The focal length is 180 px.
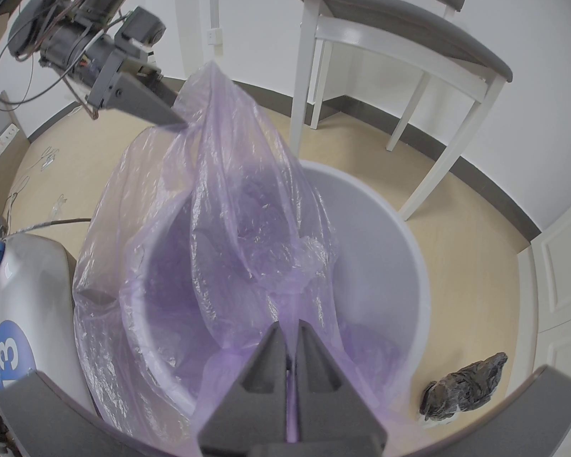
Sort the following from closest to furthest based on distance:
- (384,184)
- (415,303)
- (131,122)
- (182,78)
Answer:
(415,303) → (384,184) → (131,122) → (182,78)

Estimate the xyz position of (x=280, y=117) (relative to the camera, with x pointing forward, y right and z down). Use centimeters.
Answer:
(73.7, -2.3, -48.7)

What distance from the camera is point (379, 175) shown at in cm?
56.6

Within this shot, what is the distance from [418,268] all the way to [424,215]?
19.36 inches

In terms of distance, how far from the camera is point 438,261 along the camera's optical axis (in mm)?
403

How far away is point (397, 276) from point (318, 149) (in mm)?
570

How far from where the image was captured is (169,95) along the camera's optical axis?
6.95 inches

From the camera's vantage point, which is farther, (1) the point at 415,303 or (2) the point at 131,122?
(2) the point at 131,122

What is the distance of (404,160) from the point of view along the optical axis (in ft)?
2.108

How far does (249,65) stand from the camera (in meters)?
0.678

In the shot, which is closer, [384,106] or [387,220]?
[387,220]

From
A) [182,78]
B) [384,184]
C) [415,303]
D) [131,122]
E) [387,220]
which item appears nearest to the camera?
[415,303]

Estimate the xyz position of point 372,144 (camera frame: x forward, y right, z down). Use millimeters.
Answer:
(678, 359, -347)

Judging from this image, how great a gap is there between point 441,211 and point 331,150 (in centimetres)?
44.0

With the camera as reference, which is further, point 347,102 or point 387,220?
point 347,102

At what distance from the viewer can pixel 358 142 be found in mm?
675

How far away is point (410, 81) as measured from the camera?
540 mm

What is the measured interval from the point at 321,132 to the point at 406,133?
0.416m

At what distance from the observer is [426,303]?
113 mm

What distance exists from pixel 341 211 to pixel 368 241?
1.61 inches

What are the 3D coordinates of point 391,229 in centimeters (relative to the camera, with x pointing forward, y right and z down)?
(15.4, 9.7, 0.1)

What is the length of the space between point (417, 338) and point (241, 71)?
1100mm

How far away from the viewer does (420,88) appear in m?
0.429
